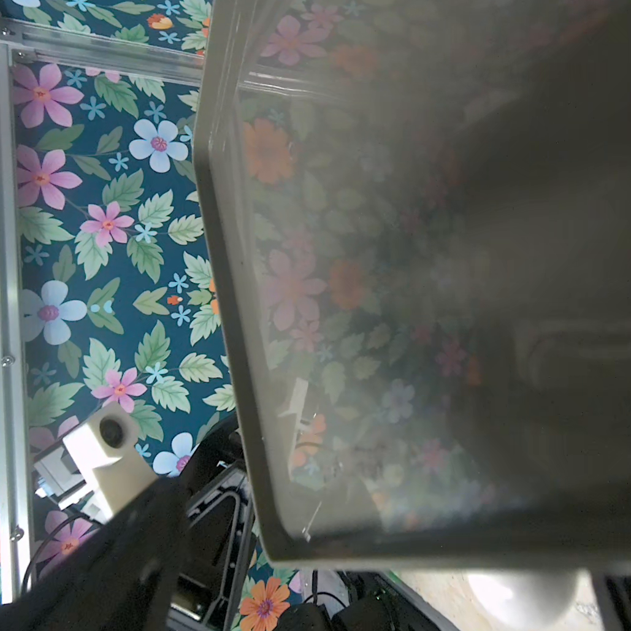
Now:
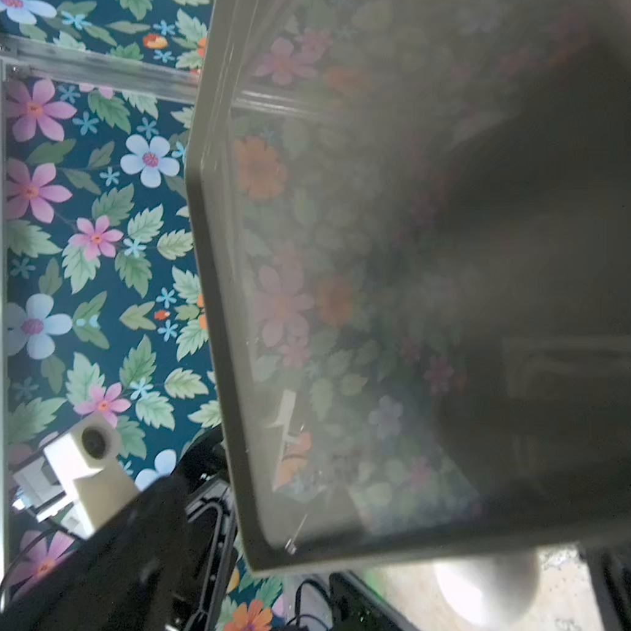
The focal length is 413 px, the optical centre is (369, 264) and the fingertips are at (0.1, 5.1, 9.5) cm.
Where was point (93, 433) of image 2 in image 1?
[110, 422]
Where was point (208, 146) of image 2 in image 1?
[216, 129]
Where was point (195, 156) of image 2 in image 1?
[203, 140]
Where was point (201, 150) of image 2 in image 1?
[208, 134]
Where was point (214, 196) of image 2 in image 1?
[223, 180]
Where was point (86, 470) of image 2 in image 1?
[104, 459]
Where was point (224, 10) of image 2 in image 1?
out of view
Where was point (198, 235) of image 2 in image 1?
[209, 220]
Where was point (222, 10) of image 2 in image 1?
out of view
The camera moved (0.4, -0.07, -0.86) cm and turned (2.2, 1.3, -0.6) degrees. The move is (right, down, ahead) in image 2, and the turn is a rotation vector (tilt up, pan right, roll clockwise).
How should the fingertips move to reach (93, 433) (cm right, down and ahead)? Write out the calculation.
Match in image 1: (110, 422)
Lens distortion: small
With the camera's turn undone = (110, 422) rotated by (-2.2, -1.3, 0.6) degrees = (91, 440)
Parallax in y = 440 - 433 = 7 px, too small to triangulate
Depth by eye ≈ 27.4 cm
Right of the camera ≈ -18.5 cm
Down from the camera ≈ 10.5 cm
From the fingertips = (right, down, depth) - fingertips = (-18.5, 10.5, 27.4) - (0.1, 5.1, 9.5) = (-18.6, 5.4, 17.9) cm
Between the fingers? no
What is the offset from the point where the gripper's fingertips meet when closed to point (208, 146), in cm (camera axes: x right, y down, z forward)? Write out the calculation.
Match in image 1: (216, 129)
Lens distortion: small
With the camera's turn undone = (216, 129) rotated by (-2.2, -1.3, 0.6) degrees = (208, 144)
Parallax in y = 144 - 146 = -2 px, too small to triangulate
Depth by eye ≈ 19.9 cm
Right of the camera ≈ -7.8 cm
Down from the camera ≈ -5.4 cm
From the fingertips = (right, down, depth) - fingertips = (-7.8, -5.4, 19.9) - (0.1, 5.1, 9.5) = (-7.9, -10.5, 10.4) cm
Between the fingers? no
